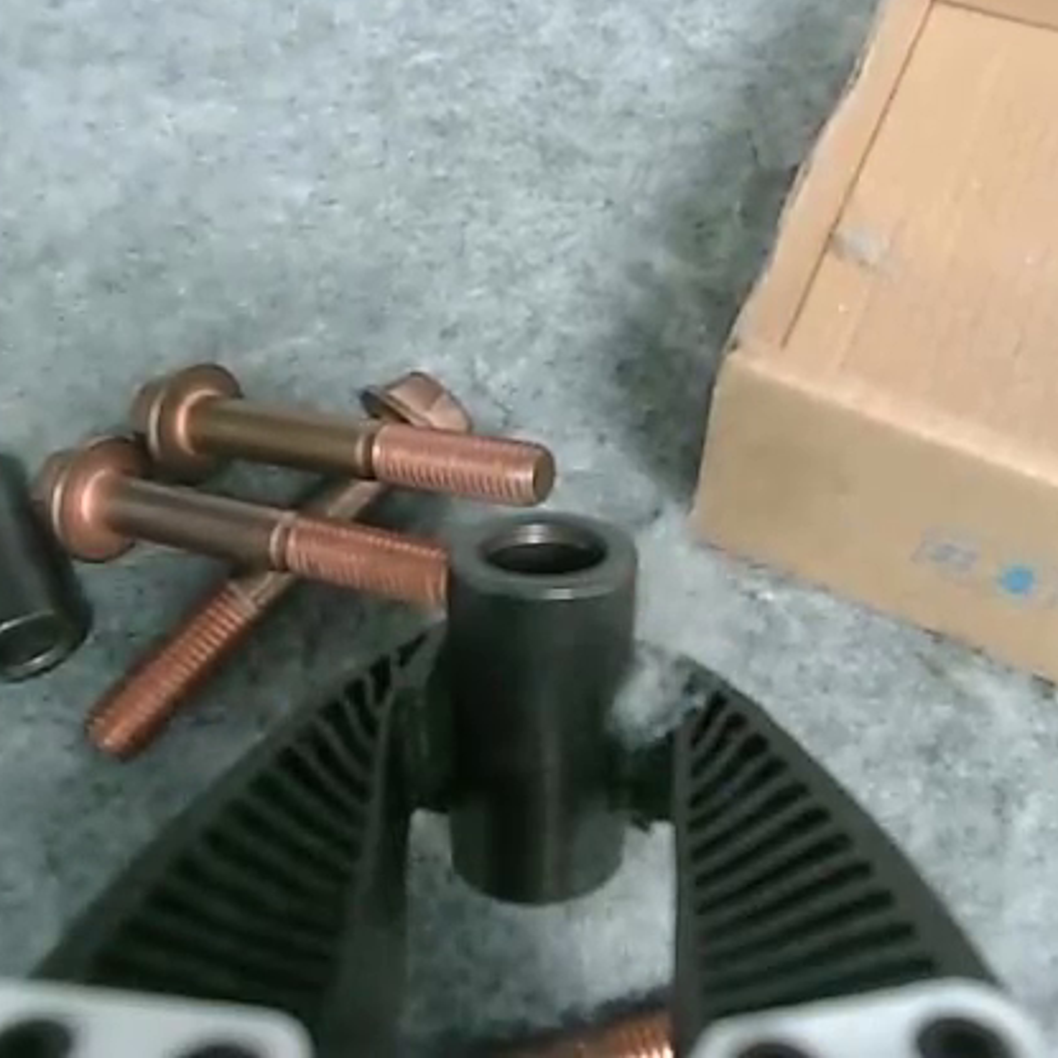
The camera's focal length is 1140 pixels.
What's the actual width across the upright black sleeve? Report lengths in cm. 1.7 centimeters or so.
What would a ruler say the upright black sleeve is, lengthwise? Report lengths in cm. About 4.0 centimeters.
the depth at the upright black sleeve? Report lengths in cm. It's about 11.0 centimeters away.
